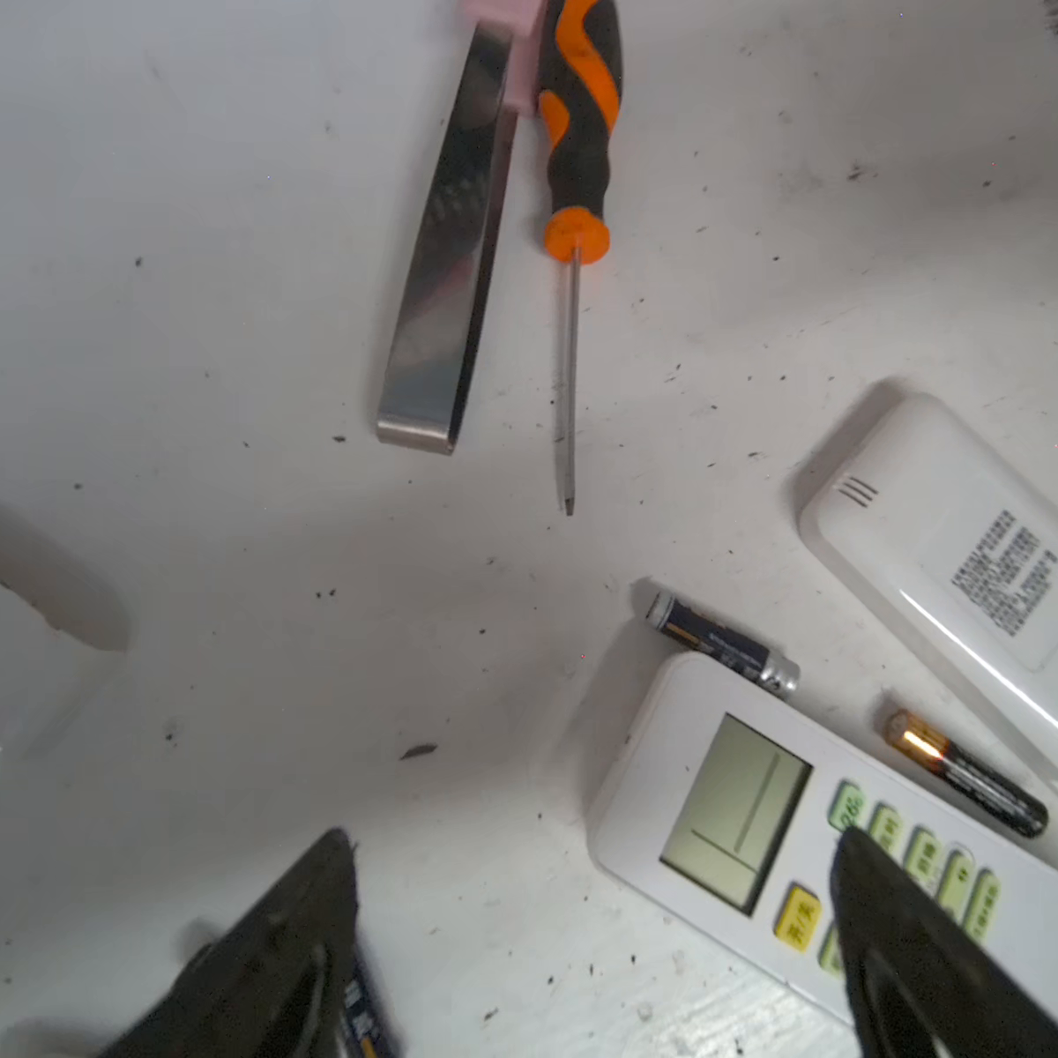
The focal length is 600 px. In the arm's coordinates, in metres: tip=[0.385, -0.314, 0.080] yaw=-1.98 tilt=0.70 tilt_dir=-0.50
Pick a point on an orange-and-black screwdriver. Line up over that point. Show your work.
Orange-and-black screwdriver: pixel (574, 137)
Where the gripper would land: (565, 784)
Offset right in the image: about 0.002 m
Offset up in the image: about 0.167 m
Image right, in the arm's axes = (cos(yaw), sin(yaw)) = (cos(-1.98), sin(-1.98)) = (-0.398, -0.917)
Image up, in the arm's axes = (-sin(yaw), cos(yaw)) = (0.917, -0.398)
Move = offset right * image right + offset up * image up = 0.002 * (-0.398, -0.917) + 0.167 * (0.917, -0.398) = (0.152, -0.068) m
Target = tip + move = (0.385, -0.314) + (0.152, -0.068) = (0.537, -0.382) m
Distance to move = sqrt(0.152^2 + (-0.068)^2) = 0.167 m
Lined up to begin with (within 0.02 m)? 0.167 >= 0.02, so no
